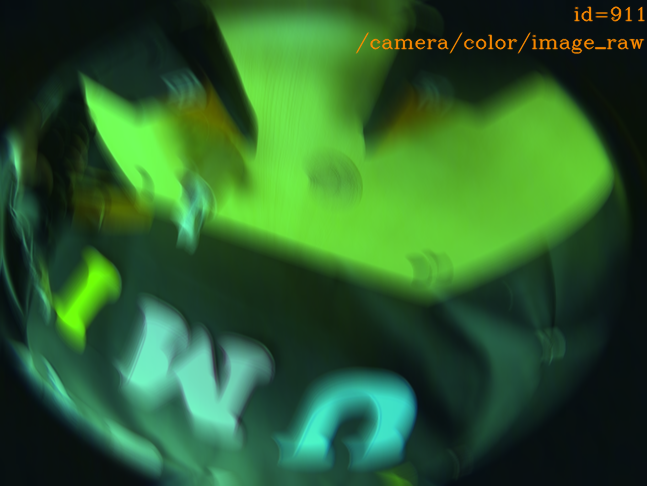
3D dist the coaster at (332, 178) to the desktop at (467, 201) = 22.0cm
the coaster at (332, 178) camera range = 32.3cm
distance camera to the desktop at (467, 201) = 27.7cm
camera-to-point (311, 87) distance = 18.8cm
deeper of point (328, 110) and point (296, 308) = point (296, 308)
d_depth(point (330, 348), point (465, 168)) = 22.7cm
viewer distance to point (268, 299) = 50.2cm
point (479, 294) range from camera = 54.1cm
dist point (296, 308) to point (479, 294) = 57.2cm
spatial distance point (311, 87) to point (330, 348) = 55.4cm
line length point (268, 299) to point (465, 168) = 50.2cm
